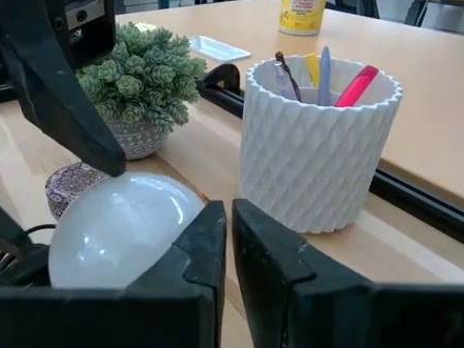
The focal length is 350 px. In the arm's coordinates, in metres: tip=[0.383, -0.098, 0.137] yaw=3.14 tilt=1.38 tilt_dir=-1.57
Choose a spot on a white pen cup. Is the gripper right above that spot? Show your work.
White pen cup: pixel (318, 143)
Going straight down, the gripper lands: below the image
Offset right in the image ≈ 0.068 m
Offset up in the image ≈ 0.123 m
Image right, in the arm's axes = (cos(yaw), sin(yaw)) = (cos(3.14), sin(3.14)) = (-1.000, 0.002)
Image up, in the arm's axes = (-sin(yaw), cos(yaw)) = (-0.002, -1.000)
Move = offset right × image right + offset up × image up = 0.068 × (-1.000, 0.002) + 0.123 × (-0.002, -1.000) = (-0.068, -0.123) m
Target = tip + move = (0.383, -0.098) + (-0.068, -0.123) = (0.315, -0.221) m
Distance to move = √((-0.068)² + (-0.123)²) = 0.141 m
Lined up (within 0.02 m)? 0.141 ≥ 0.02, so no
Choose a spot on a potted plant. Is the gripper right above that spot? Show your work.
Potted plant: pixel (139, 79)
Going straight down, the gripper lands: below the image
Offset right in the image ≈ -0.067 m
Offset up in the image ≈ 0.230 m
Image right, in the arm's axes = (cos(yaw), sin(yaw)) = (cos(3.14), sin(3.14)) = (-1.000, 0.002)
Image up, in the arm's axes = (-sin(yaw), cos(yaw)) = (-0.002, -1.000)
Move = offset right × image right + offset up × image up = -0.067 × (-1.000, 0.002) + 0.230 × (-0.002, -1.000) = (0.067, -0.230) m
Target = tip + move = (0.383, -0.098) + (0.067, -0.230) = (0.450, -0.328) m
Distance to move = √(0.067² + (-0.230)²) = 0.240 m
Lined up (within 0.02 m)? 0.240 ≥ 0.02, so no
